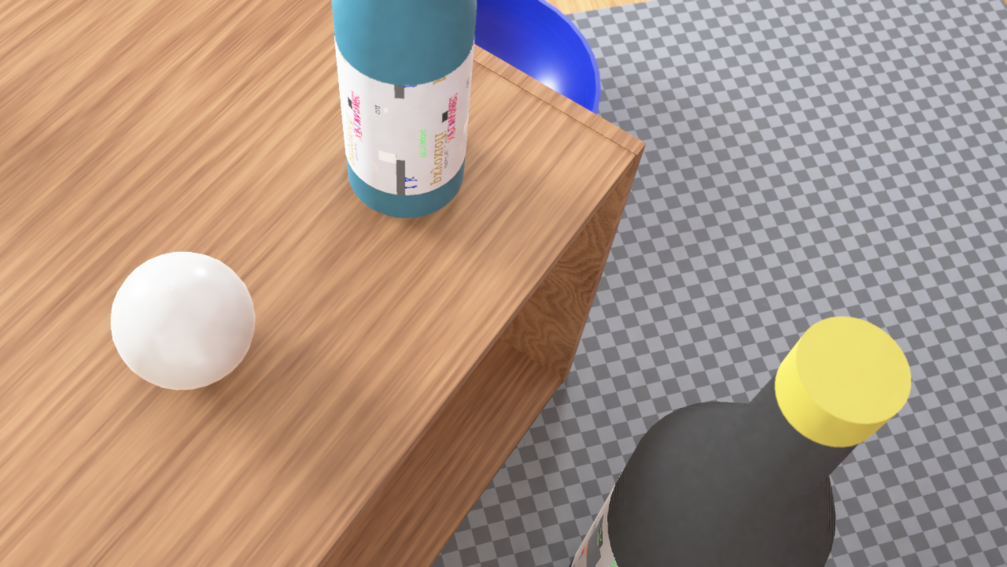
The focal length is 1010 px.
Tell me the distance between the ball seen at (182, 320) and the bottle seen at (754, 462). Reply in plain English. My estimate is 7 in.
